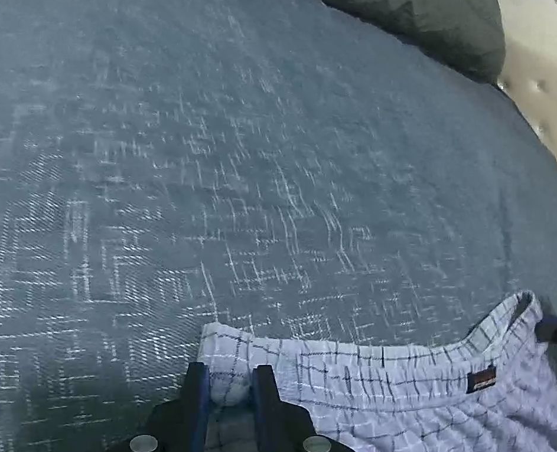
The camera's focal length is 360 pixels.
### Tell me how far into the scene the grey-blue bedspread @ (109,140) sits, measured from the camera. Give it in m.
The grey-blue bedspread @ (109,140) sits about 0.183 meters away.

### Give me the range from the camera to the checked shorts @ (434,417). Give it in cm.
About 17.1 centimeters.

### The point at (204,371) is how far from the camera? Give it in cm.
That's 10.2 centimeters.

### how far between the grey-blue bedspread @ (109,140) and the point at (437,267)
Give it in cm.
~23.7 centimeters

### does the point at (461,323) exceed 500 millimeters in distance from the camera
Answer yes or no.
no

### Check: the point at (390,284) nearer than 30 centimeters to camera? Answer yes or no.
yes

